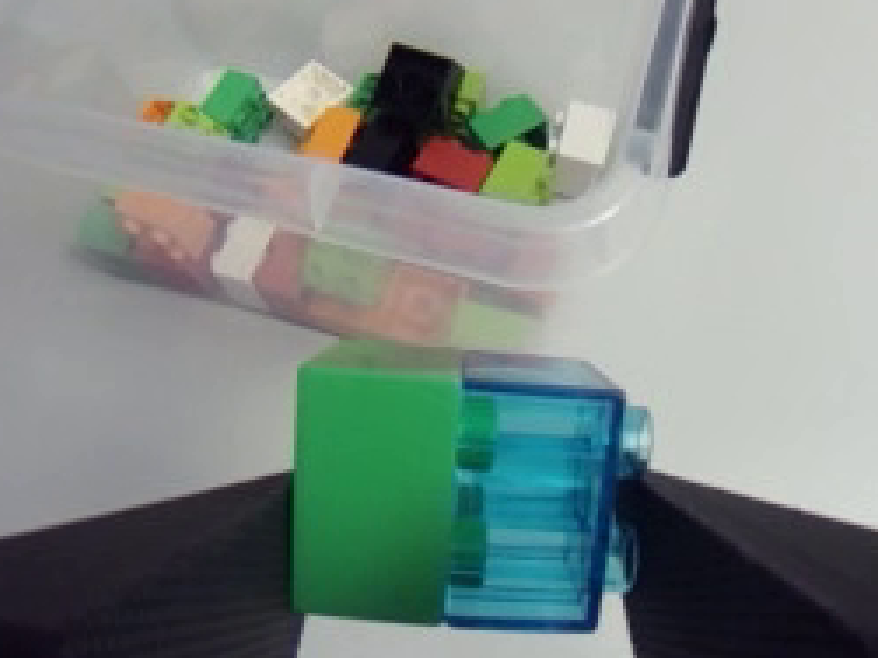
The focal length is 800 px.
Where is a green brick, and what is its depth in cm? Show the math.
Position in the image: (379, 390)
Edges: (293, 476), (454, 484)
Apparent span = √((454 - 293)² + (484 - 476)²) = 161 px
Real span ≈ 2.3 cm
Depth = focal length · real span / apparent span = 800 · 2.3 / 161 = 11.4 cm
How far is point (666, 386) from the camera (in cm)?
33.0
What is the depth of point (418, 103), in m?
0.344
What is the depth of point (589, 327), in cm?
34.5
